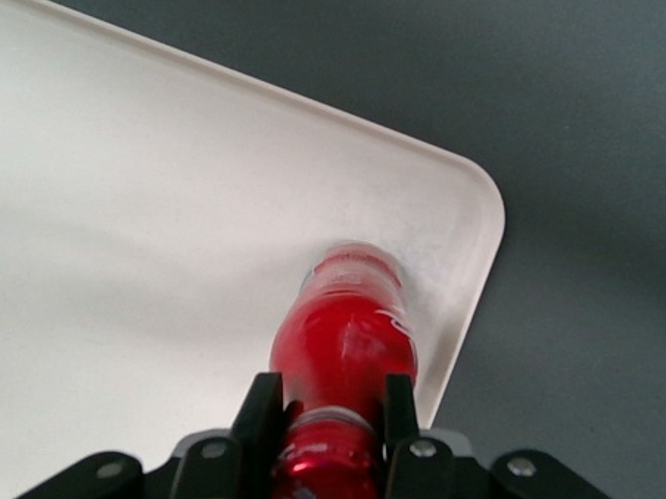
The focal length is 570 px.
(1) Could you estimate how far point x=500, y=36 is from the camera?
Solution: It's roughly 30.3 cm from the lens.
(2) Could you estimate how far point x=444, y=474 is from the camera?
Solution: It's roughly 10.1 cm from the lens.
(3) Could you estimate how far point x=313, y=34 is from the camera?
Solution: It's roughly 30.4 cm from the lens.
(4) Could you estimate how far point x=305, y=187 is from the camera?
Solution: It's roughly 31.0 cm from the lens.
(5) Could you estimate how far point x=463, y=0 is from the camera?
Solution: It's roughly 30.2 cm from the lens.
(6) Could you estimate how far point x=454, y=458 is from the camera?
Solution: It's roughly 10.7 cm from the lens.
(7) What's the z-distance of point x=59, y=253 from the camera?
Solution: About 31.4 cm from the camera.
